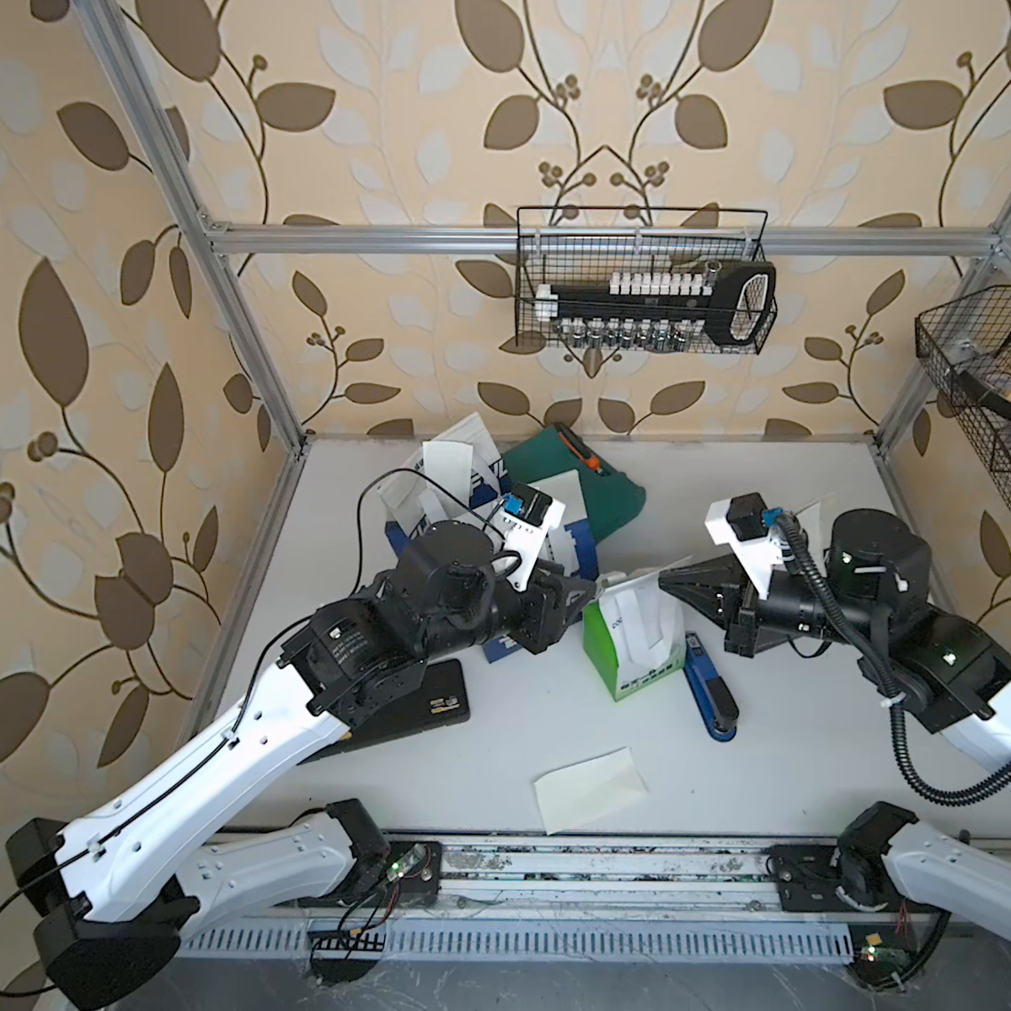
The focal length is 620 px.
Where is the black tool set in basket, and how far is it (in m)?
(733, 302), 0.854 m
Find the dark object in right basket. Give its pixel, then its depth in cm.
(970, 386), 77.4 cm
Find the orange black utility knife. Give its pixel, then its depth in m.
(564, 432), 1.102 m
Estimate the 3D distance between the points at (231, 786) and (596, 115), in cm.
85.6
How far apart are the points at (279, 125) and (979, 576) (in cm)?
123.1
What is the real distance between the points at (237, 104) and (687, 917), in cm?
116.6
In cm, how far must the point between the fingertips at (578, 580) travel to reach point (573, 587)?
6.8
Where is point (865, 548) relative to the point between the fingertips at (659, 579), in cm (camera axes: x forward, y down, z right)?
-14.6, -4.2, 13.5
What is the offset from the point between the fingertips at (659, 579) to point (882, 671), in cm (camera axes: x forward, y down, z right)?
-13.9, 5.4, 15.1
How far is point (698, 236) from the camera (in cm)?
91.6
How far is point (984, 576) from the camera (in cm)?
98.7
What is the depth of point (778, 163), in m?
0.866
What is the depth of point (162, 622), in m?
0.867
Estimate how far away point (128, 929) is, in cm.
40.4
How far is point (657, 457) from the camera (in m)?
1.206
